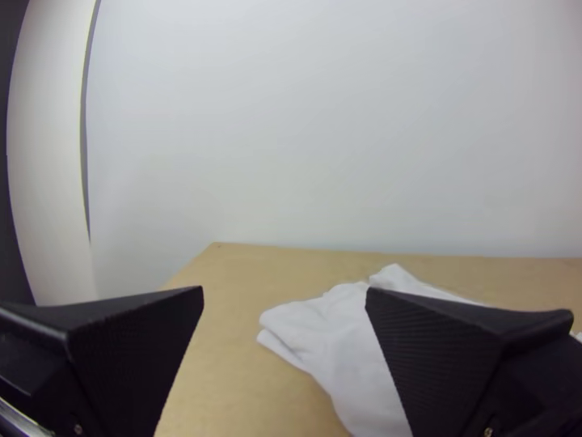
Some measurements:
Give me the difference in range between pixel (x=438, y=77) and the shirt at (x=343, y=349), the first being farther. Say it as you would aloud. twenty-one centimetres
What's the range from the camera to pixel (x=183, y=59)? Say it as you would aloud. fifty centimetres
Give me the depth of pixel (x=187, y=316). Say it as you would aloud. nine centimetres
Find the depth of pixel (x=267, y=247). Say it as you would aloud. fifty-eight centimetres
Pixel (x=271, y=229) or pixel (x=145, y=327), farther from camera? pixel (x=271, y=229)
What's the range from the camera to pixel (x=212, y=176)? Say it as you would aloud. fifty-six centimetres
